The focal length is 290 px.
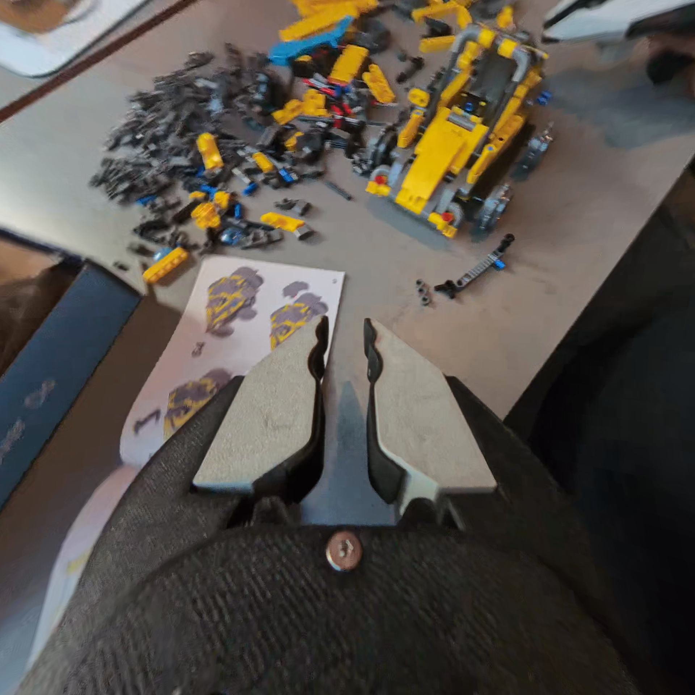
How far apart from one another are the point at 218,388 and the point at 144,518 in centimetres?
16.5

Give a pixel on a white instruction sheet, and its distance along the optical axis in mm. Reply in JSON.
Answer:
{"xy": [263, 331], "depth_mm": 236}

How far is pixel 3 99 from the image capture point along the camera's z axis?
1.084ft

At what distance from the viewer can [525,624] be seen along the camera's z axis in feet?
0.14

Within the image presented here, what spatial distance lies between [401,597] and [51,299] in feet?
0.86

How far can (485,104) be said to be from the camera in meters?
0.22

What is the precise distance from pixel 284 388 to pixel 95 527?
18.5 centimetres

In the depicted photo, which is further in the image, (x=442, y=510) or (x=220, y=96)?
(x=220, y=96)

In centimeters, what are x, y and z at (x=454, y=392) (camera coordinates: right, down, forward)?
(3.2, 1.4, 8.8)

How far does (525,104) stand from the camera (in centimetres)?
23.5

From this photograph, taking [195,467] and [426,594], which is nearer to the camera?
[426,594]

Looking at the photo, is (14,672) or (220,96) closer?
(14,672)

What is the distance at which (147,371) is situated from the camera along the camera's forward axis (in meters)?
0.23

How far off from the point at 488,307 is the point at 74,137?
45.4 centimetres

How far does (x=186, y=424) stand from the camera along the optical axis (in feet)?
0.26

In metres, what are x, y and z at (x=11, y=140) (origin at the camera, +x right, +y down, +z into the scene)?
(-0.358, -0.221, 0.311)

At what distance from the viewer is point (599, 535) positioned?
0.21 metres

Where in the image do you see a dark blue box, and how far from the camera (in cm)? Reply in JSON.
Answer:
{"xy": [56, 357], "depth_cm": 19.7}

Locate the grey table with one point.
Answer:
[432,357]

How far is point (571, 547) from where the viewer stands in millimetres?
54
